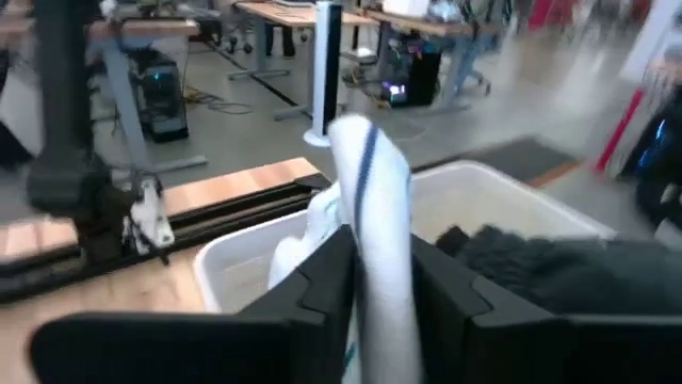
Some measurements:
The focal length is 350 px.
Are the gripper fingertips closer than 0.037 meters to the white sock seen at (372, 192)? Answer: yes
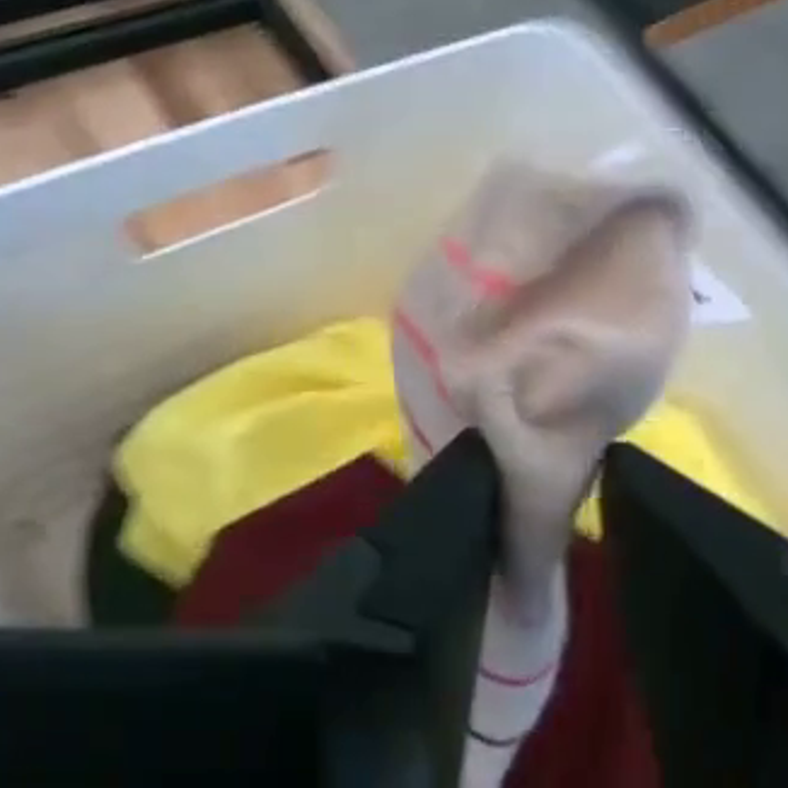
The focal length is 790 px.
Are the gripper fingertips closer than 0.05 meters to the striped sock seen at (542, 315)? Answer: yes
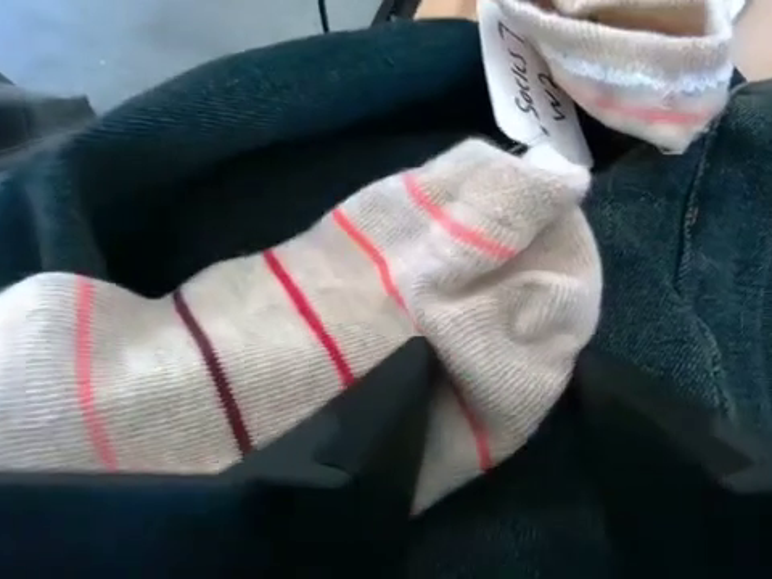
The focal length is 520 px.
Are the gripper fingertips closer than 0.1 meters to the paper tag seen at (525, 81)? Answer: yes
